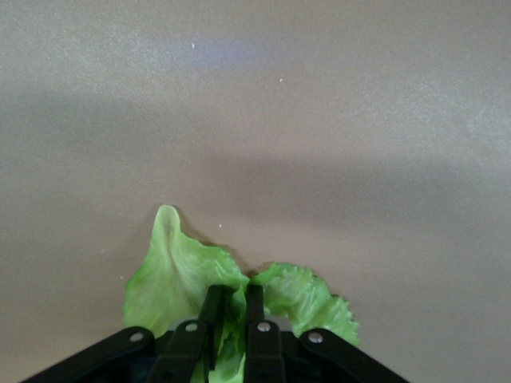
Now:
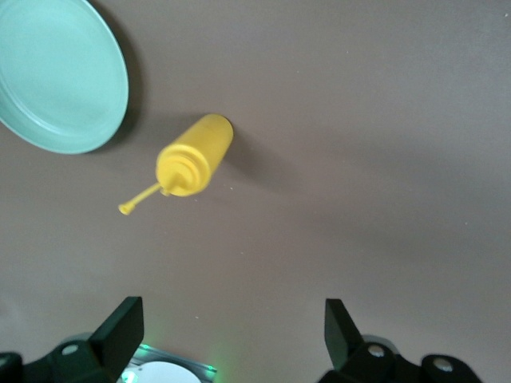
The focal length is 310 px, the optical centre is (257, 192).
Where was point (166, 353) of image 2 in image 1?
out of view
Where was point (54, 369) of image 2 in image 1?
on the gripper
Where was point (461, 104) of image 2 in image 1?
[488, 292]
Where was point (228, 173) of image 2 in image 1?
out of view
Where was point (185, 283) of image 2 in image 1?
out of view
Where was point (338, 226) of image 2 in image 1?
out of view
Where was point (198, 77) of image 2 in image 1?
out of view
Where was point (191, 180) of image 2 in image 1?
out of view
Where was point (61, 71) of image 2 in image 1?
out of view
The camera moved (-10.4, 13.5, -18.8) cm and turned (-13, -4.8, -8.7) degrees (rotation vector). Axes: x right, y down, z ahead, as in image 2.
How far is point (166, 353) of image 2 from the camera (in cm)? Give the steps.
Same point in image 1: out of view, so can't triangulate
Depth by eye ≈ 61.0 cm
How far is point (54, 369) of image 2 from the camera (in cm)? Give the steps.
Same point in image 1: it moves with the camera, so can't triangulate
Depth by eye ≈ 9.6 cm
